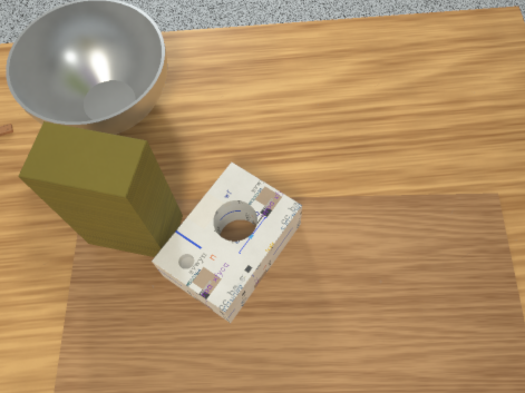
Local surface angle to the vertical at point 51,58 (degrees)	30
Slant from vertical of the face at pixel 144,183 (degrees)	0
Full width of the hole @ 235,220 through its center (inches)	1.6
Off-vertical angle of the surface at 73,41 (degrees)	29
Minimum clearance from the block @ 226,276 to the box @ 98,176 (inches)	0.2
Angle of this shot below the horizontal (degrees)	66
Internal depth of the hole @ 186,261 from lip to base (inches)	0.4
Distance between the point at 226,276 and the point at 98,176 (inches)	5.5
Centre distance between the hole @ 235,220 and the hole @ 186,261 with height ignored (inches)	2.2
